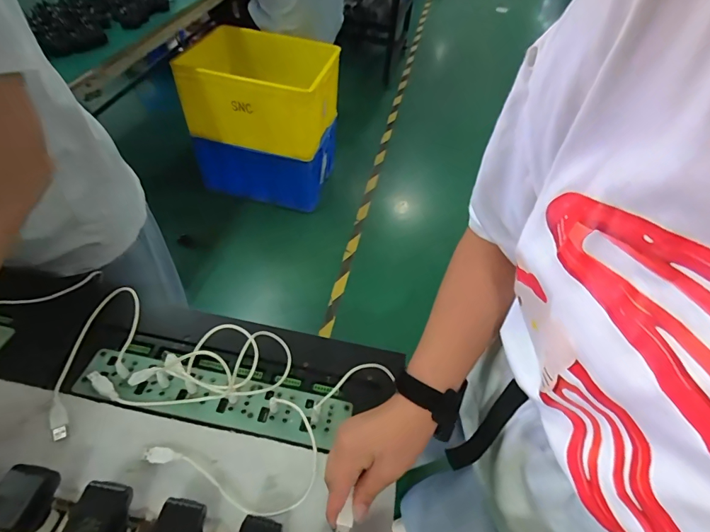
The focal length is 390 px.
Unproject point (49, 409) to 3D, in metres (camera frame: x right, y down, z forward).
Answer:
(-0.339, 0.160, 0.437)

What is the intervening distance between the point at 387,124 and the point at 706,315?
90.43 inches

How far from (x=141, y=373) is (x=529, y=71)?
49.5 cm

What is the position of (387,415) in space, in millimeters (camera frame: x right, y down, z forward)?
(32, 145, 383)

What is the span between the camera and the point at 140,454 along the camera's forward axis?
41.1 cm

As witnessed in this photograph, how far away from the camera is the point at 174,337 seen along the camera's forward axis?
1.716ft

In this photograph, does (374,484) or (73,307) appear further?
(73,307)

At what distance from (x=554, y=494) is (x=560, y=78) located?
0.333 m

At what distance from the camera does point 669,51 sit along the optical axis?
187 mm

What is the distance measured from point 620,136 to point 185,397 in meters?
0.483

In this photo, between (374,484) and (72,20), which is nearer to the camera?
(374,484)

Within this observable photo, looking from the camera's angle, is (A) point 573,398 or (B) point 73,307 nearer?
(A) point 573,398

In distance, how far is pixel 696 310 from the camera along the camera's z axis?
178 millimetres

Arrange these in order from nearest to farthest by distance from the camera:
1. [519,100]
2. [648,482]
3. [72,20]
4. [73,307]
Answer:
[648,482], [519,100], [73,307], [72,20]

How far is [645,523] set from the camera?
0.199 metres

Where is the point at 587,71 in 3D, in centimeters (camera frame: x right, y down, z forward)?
(13.2, -11.0, 22.2)

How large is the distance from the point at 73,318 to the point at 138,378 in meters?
0.240

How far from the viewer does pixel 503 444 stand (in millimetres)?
381

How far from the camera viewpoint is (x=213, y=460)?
16.38 inches

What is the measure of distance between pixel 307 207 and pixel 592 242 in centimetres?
173.8

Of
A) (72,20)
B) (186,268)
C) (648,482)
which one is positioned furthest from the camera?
(186,268)

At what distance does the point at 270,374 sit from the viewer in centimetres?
50.1

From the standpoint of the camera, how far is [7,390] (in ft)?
1.463
